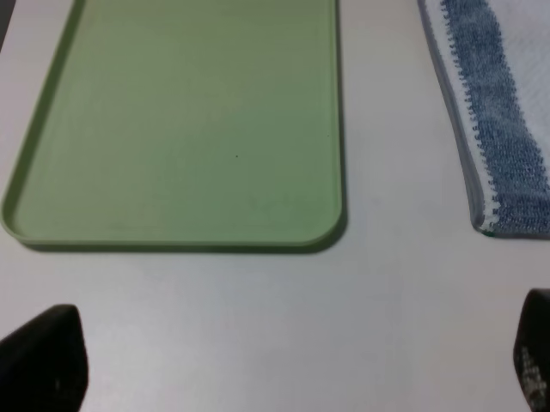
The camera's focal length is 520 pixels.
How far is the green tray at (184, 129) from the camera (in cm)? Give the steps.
Real size ≈ 25.7 cm
Edge pixels: (31, 124), (338, 124)
Size in pixels = 338 - 31 = 307 px
Depth = focal length * real size / size in pixels = 520 * 25.7 / 307 = 43.5 cm
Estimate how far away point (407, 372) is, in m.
0.332
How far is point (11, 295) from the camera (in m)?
0.370
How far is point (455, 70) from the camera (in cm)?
46.3
